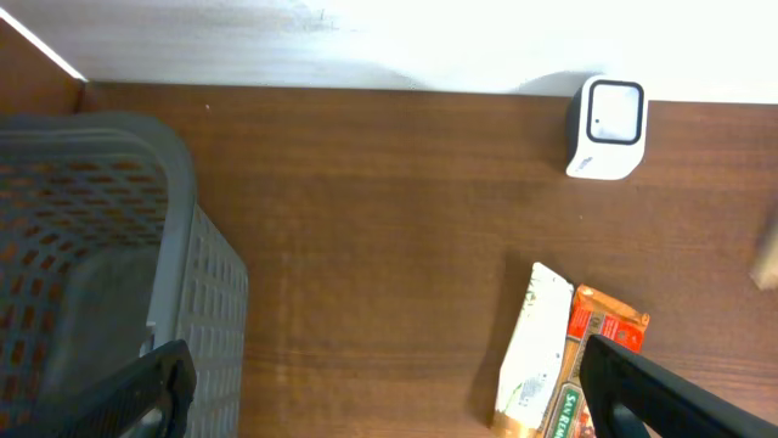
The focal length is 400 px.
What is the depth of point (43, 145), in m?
0.298
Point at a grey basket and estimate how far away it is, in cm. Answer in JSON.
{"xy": [125, 280], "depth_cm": 52.3}
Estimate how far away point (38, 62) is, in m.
0.572
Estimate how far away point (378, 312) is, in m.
0.526
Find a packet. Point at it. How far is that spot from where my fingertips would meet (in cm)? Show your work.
Where the fingertips would meet: pixel (387, 360), depth ≈ 9.5 cm
Packet: pixel (530, 366), depth ≈ 46.9 cm
Forward = object depth − fingertip depth = 46.9 − 9.5 = 37.4 cm
Right of the fingertips ≈ 16.7 cm
Down from the fingertips ≈ 14.0 cm
Total distance = √(forward² + right² + down²) = √(37.4² + 16.7² + 14.0²) = 43.3 cm
